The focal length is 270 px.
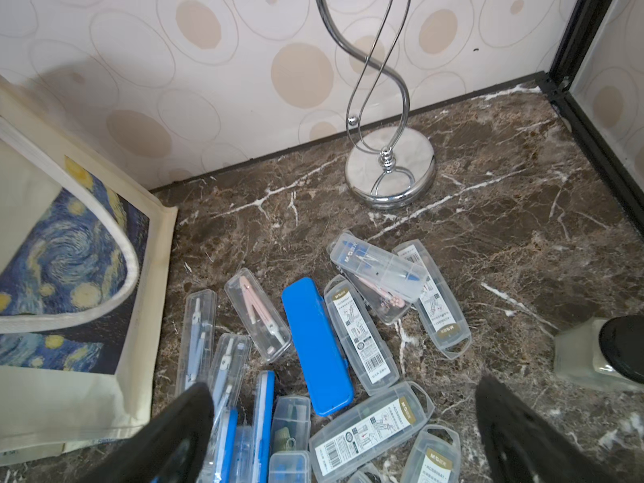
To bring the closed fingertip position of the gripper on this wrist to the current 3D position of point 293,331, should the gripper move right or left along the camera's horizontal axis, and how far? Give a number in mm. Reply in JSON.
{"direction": "left", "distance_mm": 44}

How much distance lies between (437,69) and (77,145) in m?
0.54

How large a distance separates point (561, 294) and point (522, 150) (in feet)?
0.66

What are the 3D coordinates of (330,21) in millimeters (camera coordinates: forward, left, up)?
(250, -9, 190)

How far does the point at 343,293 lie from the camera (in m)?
0.36

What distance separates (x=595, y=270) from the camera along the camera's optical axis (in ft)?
0.92

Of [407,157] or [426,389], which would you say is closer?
[426,389]

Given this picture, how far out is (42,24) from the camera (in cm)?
39.6

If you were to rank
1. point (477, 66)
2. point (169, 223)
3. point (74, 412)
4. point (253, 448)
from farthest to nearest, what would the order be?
point (169, 223), point (477, 66), point (74, 412), point (253, 448)

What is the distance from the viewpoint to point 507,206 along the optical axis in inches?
13.62

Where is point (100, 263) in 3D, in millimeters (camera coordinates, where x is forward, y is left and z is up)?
(356, 272, -25)

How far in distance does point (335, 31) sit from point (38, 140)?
340 millimetres

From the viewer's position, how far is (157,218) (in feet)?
1.61

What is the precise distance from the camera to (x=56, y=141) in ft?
1.13

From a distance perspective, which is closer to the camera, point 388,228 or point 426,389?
point 426,389

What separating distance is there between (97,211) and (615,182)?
0.64m

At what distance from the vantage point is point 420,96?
0.48m

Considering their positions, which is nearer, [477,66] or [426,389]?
[426,389]

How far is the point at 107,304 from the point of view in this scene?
31.1 centimetres

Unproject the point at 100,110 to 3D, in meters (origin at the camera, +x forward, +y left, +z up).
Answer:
(0.499, 0.382, 0.213)

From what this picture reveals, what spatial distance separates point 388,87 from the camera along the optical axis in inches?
18.62

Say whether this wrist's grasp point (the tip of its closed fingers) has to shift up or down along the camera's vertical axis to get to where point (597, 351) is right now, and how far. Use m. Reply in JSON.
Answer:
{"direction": "down", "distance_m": 0.028}

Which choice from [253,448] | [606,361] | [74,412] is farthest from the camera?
[74,412]

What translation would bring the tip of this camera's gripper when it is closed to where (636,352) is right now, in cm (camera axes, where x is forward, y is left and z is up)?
(7.5, -20.9, -2.1)

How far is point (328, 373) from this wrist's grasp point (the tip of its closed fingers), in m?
0.25

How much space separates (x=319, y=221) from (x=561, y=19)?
464 millimetres

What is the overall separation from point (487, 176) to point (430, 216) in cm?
9.9
